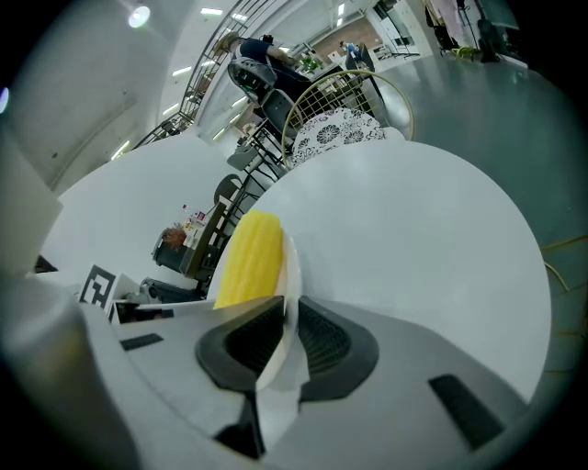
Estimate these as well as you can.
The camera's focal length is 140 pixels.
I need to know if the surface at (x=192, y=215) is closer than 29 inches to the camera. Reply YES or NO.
NO
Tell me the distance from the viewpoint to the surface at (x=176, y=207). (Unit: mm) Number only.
2096
